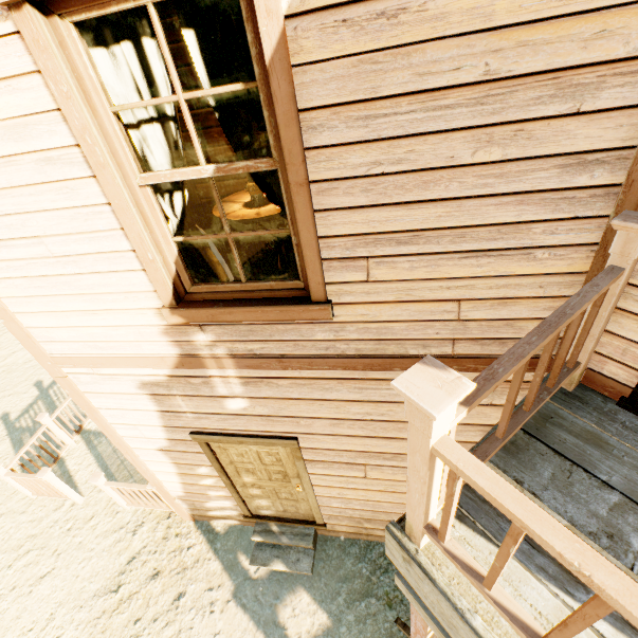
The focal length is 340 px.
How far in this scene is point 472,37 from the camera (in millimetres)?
1384

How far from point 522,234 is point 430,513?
1484mm

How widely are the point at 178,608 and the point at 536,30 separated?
21.6ft

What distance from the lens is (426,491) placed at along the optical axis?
127 cm

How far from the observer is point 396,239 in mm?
1962

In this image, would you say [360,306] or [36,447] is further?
[36,447]

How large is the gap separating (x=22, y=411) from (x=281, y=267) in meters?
9.06

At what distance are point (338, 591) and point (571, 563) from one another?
4724mm

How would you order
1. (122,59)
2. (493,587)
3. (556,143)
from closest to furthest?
(493,587), (556,143), (122,59)

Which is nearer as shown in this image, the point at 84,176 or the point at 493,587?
the point at 493,587

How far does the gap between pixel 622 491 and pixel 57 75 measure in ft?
11.4

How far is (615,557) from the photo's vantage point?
4.91 ft

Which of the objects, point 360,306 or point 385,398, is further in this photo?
point 385,398

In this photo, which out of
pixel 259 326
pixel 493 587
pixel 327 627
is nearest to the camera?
pixel 493 587

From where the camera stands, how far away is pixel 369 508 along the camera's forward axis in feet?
13.7

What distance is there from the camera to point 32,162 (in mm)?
2004

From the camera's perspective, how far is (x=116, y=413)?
3.68 m

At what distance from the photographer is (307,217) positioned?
193 centimetres

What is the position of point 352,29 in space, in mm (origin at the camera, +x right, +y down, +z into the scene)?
(140, -1201, 1423)

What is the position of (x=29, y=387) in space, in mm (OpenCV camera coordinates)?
(-7448, 1774, 8633)

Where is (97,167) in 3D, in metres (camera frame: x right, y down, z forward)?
(-1.26, -0.86, 1.93)

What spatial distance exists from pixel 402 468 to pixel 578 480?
193 centimetres

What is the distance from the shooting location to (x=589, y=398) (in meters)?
2.13
